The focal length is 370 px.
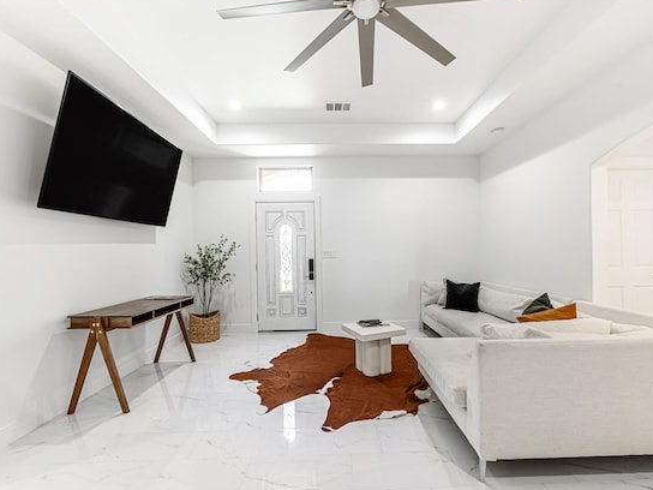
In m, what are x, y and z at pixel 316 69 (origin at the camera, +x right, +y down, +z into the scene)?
(-0.09, -1.68, 3.54)

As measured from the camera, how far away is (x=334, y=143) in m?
5.05

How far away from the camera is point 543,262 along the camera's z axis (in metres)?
3.88

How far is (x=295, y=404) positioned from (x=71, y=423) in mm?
1631

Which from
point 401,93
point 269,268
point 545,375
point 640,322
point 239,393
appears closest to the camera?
point 545,375

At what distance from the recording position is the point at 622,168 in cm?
367

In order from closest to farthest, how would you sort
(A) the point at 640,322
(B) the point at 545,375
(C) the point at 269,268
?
1. (B) the point at 545,375
2. (A) the point at 640,322
3. (C) the point at 269,268

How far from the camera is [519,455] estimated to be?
73.0 inches

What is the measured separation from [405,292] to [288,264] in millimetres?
1874

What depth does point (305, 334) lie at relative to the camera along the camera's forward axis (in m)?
5.51

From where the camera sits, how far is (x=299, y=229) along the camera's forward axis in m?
5.75

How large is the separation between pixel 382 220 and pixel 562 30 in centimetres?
344

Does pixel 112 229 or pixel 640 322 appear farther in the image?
pixel 112 229

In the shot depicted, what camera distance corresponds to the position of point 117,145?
3.20 m

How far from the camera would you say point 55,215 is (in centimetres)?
294

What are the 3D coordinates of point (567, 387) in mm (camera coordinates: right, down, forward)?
(1236, 730, 1821)

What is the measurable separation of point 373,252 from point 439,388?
3.38 metres

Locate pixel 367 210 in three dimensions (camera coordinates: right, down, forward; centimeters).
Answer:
(66, -53, 573)

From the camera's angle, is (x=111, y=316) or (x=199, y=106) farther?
(x=199, y=106)

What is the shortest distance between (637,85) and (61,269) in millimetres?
4588

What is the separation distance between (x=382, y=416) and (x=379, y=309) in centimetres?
307

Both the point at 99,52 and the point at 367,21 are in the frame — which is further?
the point at 99,52

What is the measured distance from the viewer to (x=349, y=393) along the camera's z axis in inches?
122
